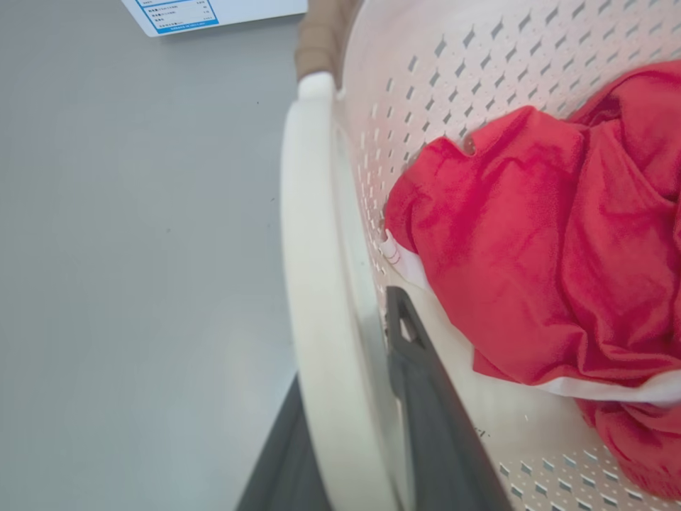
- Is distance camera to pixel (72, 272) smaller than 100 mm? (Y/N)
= N
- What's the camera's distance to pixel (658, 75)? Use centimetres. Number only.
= 16.0
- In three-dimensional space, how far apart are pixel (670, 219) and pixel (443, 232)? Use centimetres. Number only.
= 10.7
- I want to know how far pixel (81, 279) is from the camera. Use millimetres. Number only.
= 212
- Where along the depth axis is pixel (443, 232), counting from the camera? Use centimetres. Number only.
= 18.9
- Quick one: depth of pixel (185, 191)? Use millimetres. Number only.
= 220
